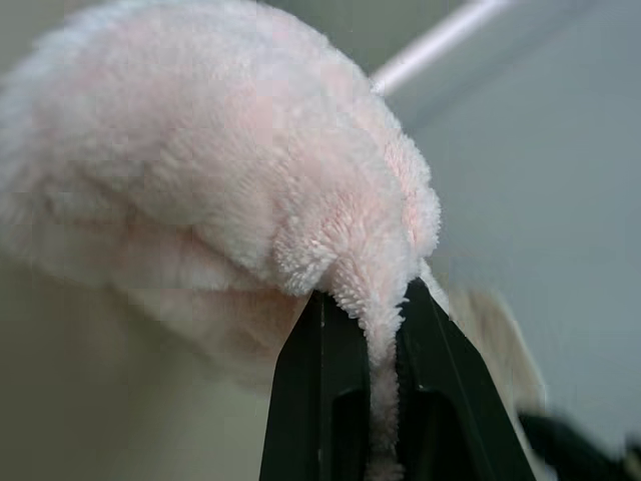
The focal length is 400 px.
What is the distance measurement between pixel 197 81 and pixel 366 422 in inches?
2.64

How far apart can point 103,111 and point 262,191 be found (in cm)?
3.4

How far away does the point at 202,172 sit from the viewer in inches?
2.85

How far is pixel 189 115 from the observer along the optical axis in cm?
7.2

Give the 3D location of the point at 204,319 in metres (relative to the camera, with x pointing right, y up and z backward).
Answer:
(-0.032, -0.022, -0.110)

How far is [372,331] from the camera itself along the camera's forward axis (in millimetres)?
68

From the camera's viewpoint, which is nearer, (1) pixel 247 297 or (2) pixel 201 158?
(2) pixel 201 158

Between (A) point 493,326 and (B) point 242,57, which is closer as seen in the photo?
(B) point 242,57

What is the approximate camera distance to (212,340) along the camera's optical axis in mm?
111

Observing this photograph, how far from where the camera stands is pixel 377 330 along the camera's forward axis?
0.068m

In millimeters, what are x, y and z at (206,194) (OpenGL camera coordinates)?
(-21, 9, -74)

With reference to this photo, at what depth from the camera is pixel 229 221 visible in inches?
2.92

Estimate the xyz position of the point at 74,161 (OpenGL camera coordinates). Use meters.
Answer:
(-0.049, 0.016, -0.077)

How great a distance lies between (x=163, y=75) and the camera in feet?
0.243

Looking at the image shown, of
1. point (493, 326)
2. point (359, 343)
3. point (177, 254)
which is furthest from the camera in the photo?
point (493, 326)

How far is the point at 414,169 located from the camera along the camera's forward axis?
0.338 ft

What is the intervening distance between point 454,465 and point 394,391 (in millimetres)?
14

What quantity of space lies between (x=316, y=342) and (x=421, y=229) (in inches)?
1.88

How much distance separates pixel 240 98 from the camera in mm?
73

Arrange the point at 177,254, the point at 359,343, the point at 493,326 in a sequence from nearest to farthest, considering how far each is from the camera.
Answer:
the point at 359,343, the point at 177,254, the point at 493,326

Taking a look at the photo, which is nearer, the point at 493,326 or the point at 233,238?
the point at 233,238

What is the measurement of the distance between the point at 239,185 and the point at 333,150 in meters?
0.018
